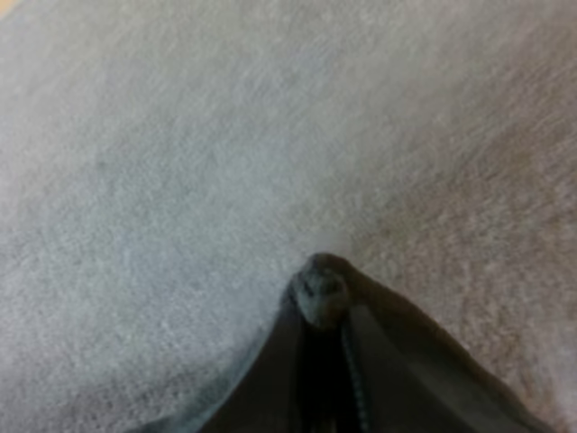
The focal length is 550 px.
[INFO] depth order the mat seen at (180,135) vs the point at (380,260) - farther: The mat seen at (180,135).
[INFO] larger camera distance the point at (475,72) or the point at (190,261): The point at (190,261).
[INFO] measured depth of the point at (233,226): 27.8 cm.
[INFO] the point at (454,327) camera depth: 22.8 cm.
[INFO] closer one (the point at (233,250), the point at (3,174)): The point at (233,250).
